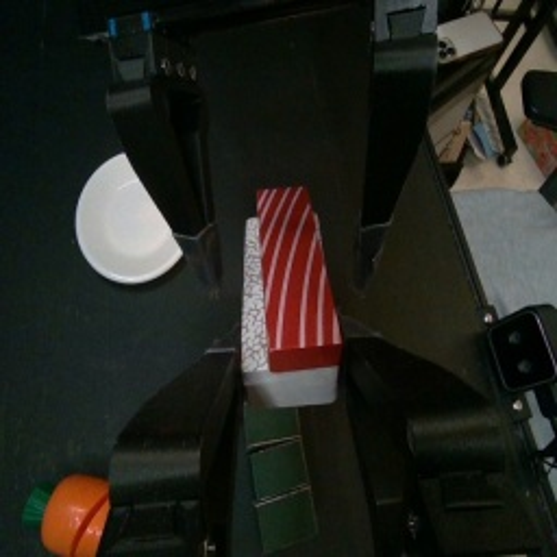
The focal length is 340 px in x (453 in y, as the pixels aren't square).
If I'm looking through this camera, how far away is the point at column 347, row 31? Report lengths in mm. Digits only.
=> 435
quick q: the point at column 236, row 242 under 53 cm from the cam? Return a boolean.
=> True
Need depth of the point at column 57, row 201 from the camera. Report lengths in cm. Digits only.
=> 30.5
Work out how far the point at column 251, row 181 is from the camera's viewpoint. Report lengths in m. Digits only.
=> 0.342
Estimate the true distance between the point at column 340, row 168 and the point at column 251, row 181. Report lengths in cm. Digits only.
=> 9.7
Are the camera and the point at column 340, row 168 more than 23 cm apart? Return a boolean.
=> True
